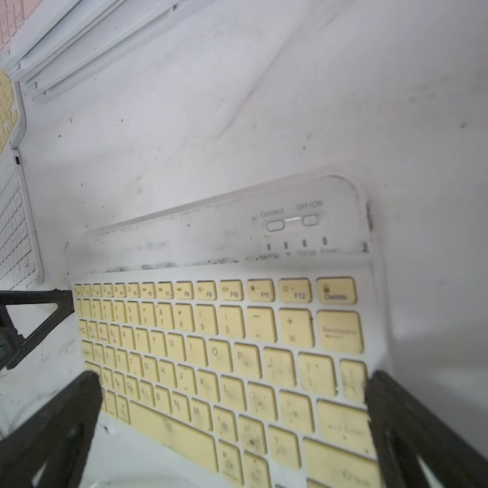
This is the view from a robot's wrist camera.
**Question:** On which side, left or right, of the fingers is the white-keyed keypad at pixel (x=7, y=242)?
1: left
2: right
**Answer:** 1: left

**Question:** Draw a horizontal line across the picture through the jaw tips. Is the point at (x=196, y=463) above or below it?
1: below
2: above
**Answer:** 1: below

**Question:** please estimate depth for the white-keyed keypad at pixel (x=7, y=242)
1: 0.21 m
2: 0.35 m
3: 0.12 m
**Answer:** 2: 0.35 m

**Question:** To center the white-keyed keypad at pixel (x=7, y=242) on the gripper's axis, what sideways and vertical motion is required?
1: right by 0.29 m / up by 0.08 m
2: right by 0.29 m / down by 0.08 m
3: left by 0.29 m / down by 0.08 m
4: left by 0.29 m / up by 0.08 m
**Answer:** 3: left by 0.29 m / down by 0.08 m

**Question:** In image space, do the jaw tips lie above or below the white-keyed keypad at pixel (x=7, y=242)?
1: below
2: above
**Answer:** 1: below

